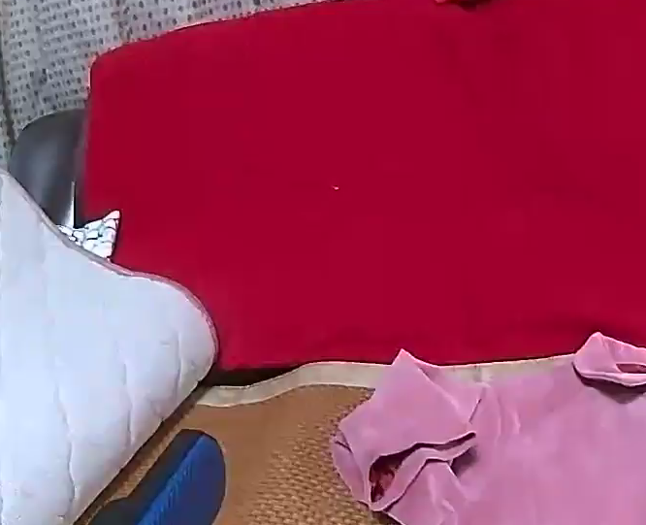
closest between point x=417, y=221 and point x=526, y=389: Point x=526, y=389
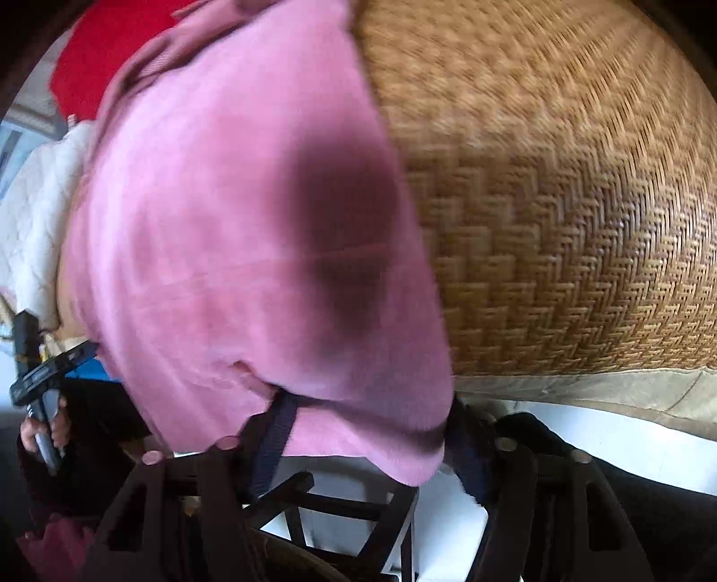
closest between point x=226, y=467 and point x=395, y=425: Point x=226, y=467
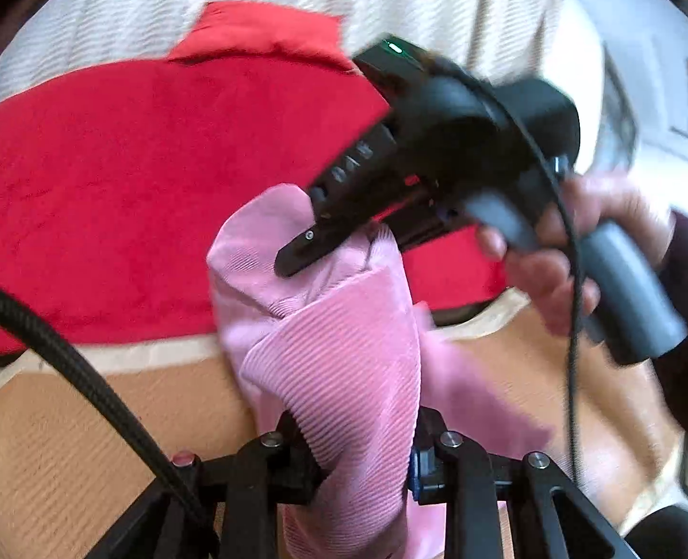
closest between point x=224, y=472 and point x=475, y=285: Point x=224, y=472
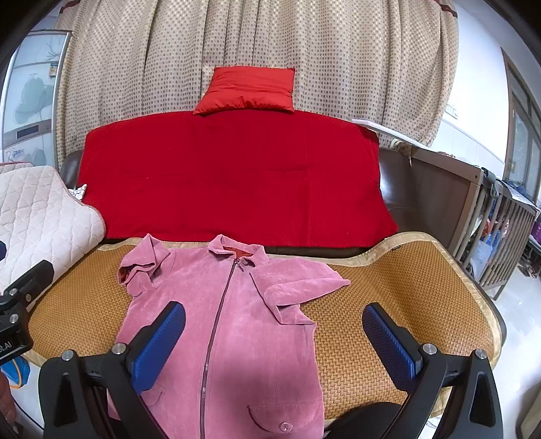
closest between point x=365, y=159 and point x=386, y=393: Point x=386, y=393
